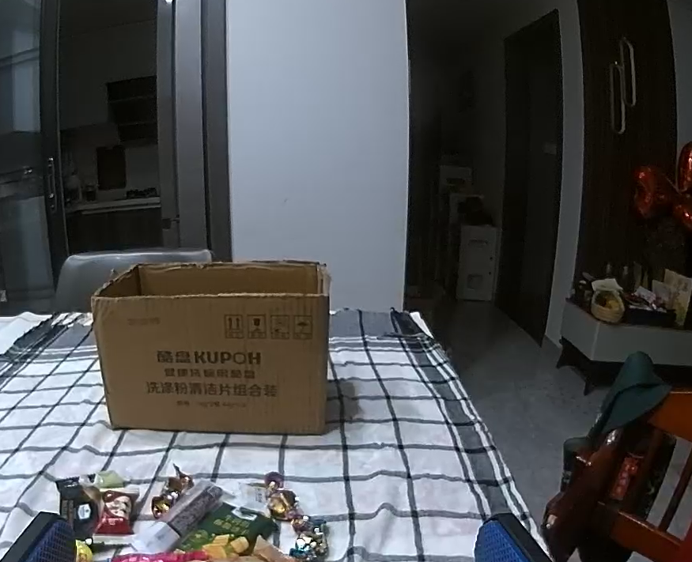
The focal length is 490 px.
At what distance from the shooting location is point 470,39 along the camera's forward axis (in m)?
3.633

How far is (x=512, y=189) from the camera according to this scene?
3.398 meters

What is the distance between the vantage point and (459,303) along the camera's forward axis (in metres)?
3.701

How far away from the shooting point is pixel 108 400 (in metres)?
0.454

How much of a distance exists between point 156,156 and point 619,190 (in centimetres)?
335.7

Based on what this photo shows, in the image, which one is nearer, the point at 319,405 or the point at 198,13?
the point at 319,405

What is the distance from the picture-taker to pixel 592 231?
7.968ft

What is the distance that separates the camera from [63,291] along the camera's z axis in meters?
0.922

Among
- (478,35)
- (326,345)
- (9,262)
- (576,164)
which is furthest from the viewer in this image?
(478,35)

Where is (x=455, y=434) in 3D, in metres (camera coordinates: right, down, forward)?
(0.120, 0.158, 0.491)

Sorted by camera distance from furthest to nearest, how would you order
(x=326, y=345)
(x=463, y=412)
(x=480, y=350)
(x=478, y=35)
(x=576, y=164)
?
1. (x=478, y=35)
2. (x=480, y=350)
3. (x=576, y=164)
4. (x=463, y=412)
5. (x=326, y=345)

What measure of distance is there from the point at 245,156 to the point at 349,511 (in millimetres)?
1385

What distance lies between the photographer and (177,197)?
1784 mm

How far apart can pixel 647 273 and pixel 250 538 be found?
9.113 ft

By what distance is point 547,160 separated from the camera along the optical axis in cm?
286.2

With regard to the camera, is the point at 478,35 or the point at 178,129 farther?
the point at 478,35

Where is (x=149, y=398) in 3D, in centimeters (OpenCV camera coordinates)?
(-19.9, 11.7, 45.6)

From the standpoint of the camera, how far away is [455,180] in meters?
3.915

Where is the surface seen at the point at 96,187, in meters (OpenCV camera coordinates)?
(-2.091, -0.882, 3.771)

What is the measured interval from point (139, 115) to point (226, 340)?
3.756 metres

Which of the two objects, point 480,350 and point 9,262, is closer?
point 9,262

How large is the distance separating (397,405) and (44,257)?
5.713ft

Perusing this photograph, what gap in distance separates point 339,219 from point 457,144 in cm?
276.0
